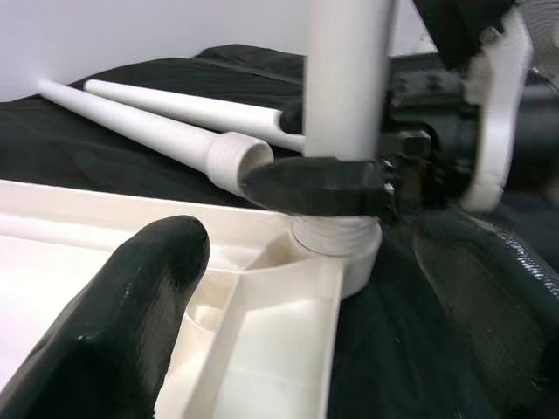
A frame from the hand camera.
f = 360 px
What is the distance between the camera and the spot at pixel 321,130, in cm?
15.4 centimetres.
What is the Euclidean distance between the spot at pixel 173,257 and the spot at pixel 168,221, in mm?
20 millimetres.
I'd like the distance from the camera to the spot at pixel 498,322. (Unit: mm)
67 millimetres.
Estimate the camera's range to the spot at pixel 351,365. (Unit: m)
0.176 metres.
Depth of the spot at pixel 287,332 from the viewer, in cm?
17.6 centimetres.
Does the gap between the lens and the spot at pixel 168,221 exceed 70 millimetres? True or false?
True.
